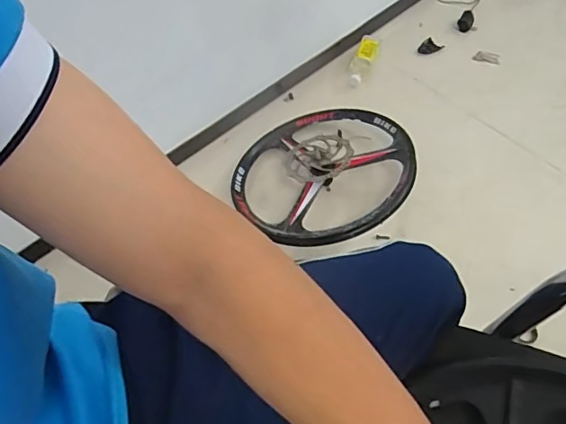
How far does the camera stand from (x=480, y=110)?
1.285 metres

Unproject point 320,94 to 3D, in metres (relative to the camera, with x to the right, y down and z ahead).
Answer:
(0.108, -0.329, 1.401)

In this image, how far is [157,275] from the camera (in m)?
0.270

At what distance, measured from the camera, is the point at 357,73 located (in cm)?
133.7

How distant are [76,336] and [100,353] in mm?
25

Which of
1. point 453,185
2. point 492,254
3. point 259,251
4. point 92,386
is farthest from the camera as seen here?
point 453,185

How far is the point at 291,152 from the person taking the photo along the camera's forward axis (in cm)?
123.0

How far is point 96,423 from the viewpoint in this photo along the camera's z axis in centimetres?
41.9

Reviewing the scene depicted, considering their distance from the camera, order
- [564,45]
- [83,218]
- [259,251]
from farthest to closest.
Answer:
[564,45]
[259,251]
[83,218]

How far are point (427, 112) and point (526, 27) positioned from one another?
17.08 inches

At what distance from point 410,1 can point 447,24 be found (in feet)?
0.579

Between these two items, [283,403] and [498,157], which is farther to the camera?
[498,157]

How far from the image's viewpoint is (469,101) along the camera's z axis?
131.7 cm

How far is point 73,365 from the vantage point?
1.387ft

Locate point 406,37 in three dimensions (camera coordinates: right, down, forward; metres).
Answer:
(0.372, -0.527, 1.472)

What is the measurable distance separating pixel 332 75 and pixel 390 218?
1.810ft

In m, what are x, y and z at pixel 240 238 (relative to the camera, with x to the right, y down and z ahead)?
(-0.022, 0.014, 0.276)

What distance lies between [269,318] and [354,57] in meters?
1.201

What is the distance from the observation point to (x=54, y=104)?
24.4cm

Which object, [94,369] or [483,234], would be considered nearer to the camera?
[94,369]

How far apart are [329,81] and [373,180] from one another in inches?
13.65

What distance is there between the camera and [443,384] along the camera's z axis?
46.9 cm

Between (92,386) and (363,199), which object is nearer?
(92,386)
